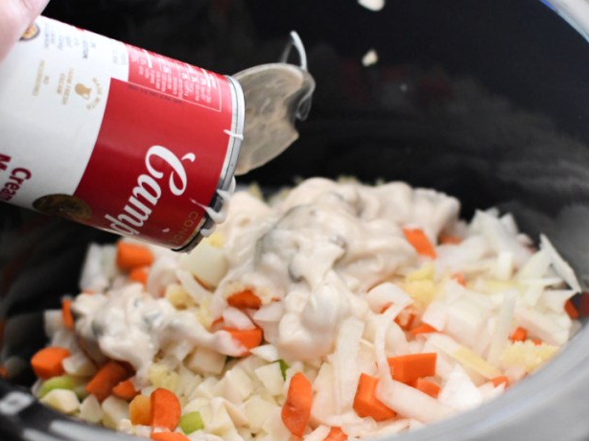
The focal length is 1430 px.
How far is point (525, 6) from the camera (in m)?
0.591
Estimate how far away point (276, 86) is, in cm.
63.0
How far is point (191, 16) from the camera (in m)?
0.663
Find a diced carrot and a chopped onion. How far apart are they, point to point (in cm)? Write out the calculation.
Diced carrot: at (296, 405), depth: about 57.7 cm
Chopped onion: at (347, 361), depth: about 58.3 cm
Gap in the image plane: about 2.6 cm
Depth gap = 58.3 - 57.7 = 0.6 cm
Distance = sqrt(gap in the image plane^2 + depth gap^2) = sqrt(2.6^2 + 0.6^2) = 2.7 cm
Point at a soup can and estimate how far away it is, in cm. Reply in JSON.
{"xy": [102, 135], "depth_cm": 50.6}
